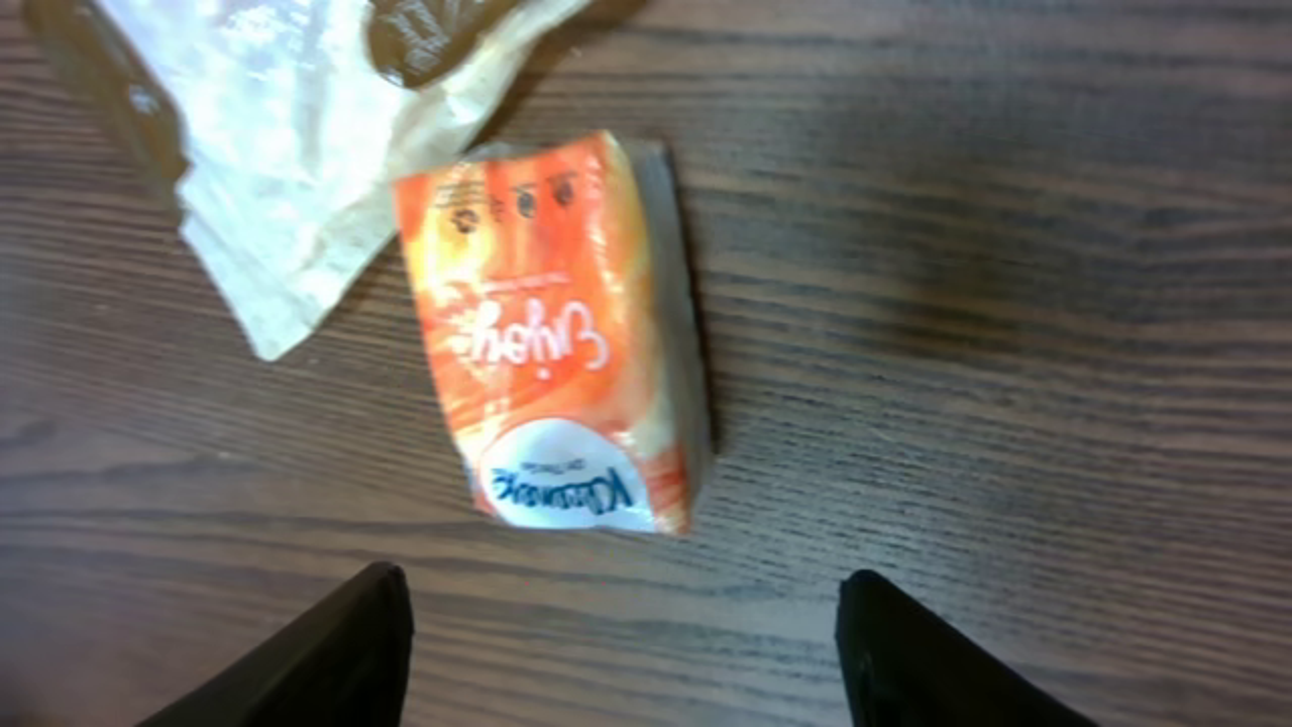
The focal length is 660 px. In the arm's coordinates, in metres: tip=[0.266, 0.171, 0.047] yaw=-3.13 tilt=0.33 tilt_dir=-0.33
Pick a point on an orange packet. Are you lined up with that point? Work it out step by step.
Orange packet: at (540, 233)
Spot straight below the gripper: (692, 495)
Error right in the image ≈ -0.029 m
Error up in the image ≈ 0.048 m
Image right, in the arm's axes = (cos(yaw), sin(yaw)) = (cos(-3.13), sin(-3.13)) = (-1.000, -0.012)
Image up, in the arm's axes = (-sin(yaw), cos(yaw)) = (0.012, -1.000)
Move = error right · image right + error up · image up = -0.029 · (-1.000, -0.012) + 0.048 · (0.012, -1.000) = (0.030, -0.048) m
Target = tip + move = (0.266, 0.171) + (0.030, -0.048) = (0.296, 0.123) m
Length of the move = √(0.030² + (-0.048)²) = 0.057 m
Lined up (within 0.02 m)? 0.057 ≥ 0.02, so no
